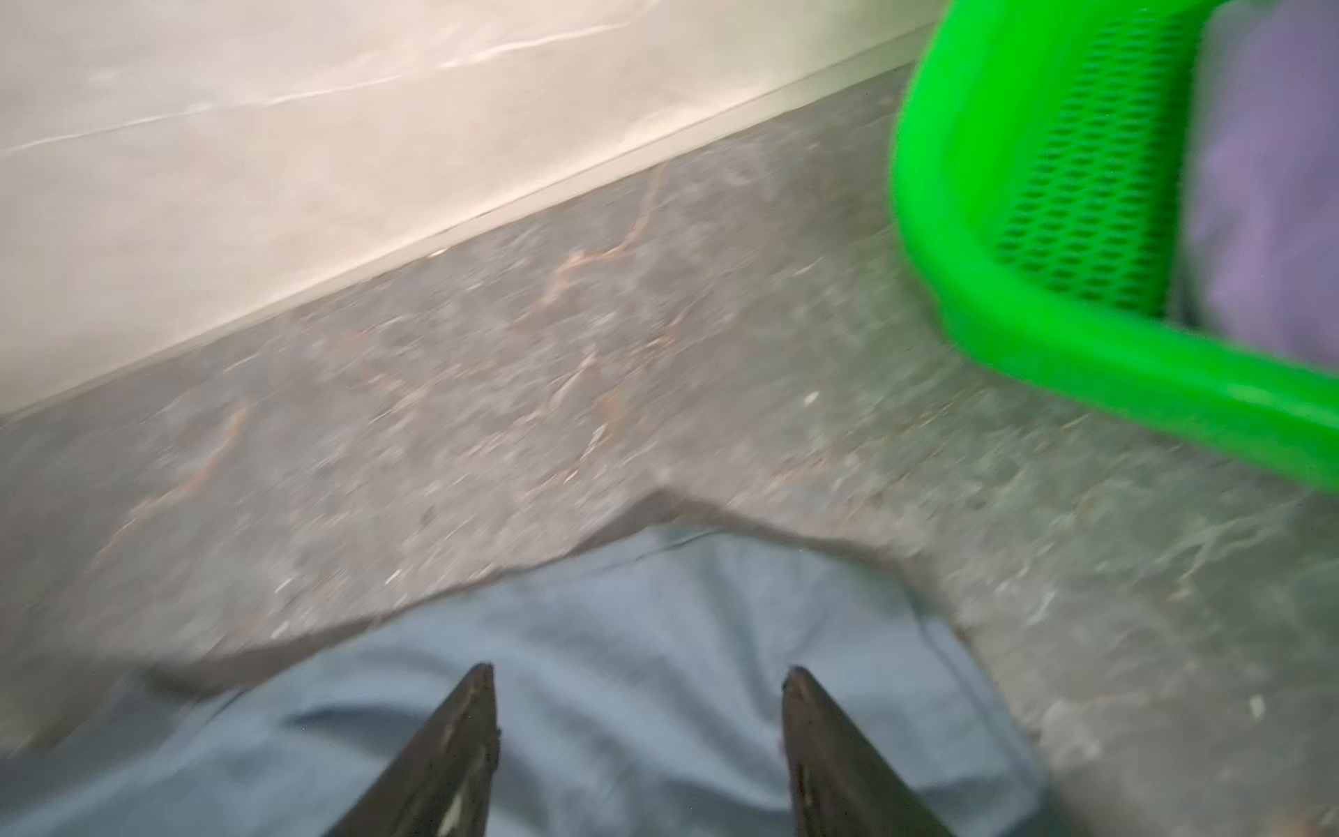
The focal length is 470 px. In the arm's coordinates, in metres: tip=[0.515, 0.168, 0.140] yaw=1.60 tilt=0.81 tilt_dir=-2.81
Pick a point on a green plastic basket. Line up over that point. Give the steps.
Green plastic basket: at (1048, 106)
Going straight down, the gripper lands at: (722, 623)
Error right in the picture: about 0.165 m
Error up in the picture: about 0.215 m
Picture right, in the arm's axes = (cos(yaw), sin(yaw)) = (cos(1.60), sin(1.60)) = (-0.029, 1.000)
Picture up, in the arm's axes = (-sin(yaw), cos(yaw)) = (-1.000, -0.029)
Move = error right * picture right + error up * picture up = 0.165 * (-0.029, 1.000) + 0.215 * (-1.000, -0.029) = (-0.220, 0.159) m
Target = tip + move = (0.515, 0.168) + (-0.220, 0.159) = (0.295, 0.327) m
Length of the move = sqrt((-0.220)^2 + 0.159^2) = 0.271 m
Lined up already (within 0.02 m)? 0.271 >= 0.02, so no
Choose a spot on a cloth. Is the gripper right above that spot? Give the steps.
Cloth: at (644, 640)
Going straight down, the gripper lands at: (722, 623)
Error right in the picture: about -0.037 m
Error up in the picture: about -0.008 m
Picture right, in the arm's axes = (cos(yaw), sin(yaw)) = (cos(1.60), sin(1.60)) = (-0.029, 1.000)
Picture up, in the arm's axes = (-sin(yaw), cos(yaw)) = (-1.000, -0.029)
Move = error right * picture right + error up * picture up = -0.037 * (-0.029, 1.000) + (-0.008) * (-1.000, -0.029) = (0.009, -0.037) m
Target = tip + move = (0.515, 0.168) + (0.009, -0.037) = (0.524, 0.131) m
Length of the move = sqrt(0.009^2 + (-0.037)^2) = 0.038 m
Lined up (within 0.02 m)? 0.038 >= 0.02, so no
